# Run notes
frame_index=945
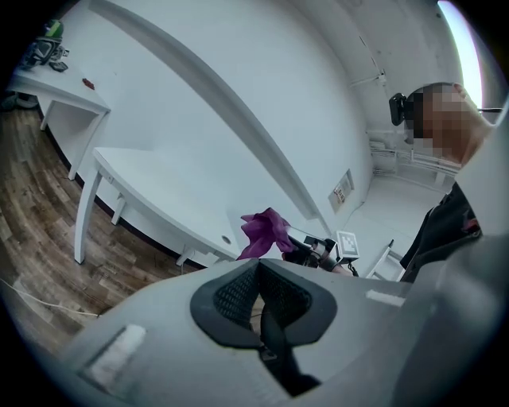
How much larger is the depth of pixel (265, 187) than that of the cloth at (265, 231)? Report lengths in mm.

874 millimeters

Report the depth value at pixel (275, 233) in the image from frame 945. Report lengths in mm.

237 millimeters

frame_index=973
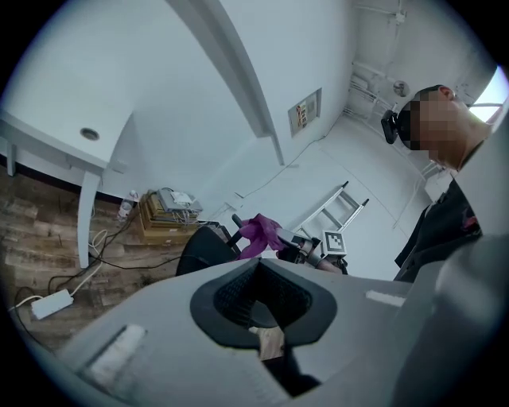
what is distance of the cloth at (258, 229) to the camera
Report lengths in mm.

310 millimeters

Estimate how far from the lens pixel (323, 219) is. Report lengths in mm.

1408 millimeters

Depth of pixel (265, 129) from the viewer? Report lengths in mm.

1136 millimeters

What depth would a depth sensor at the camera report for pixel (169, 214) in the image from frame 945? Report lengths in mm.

394 millimeters

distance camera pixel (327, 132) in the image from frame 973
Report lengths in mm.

1722 millimeters

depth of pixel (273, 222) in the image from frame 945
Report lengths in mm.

233 millimeters

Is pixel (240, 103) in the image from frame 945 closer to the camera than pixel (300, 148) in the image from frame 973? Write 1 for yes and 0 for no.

1

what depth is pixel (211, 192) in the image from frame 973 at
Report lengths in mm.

1336 millimeters

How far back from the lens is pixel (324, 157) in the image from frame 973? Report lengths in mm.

1639 millimeters

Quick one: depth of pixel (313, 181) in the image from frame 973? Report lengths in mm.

1608 millimeters

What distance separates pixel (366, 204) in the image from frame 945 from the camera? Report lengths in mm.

1701 millimeters

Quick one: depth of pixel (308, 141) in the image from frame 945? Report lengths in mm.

1008 millimeters

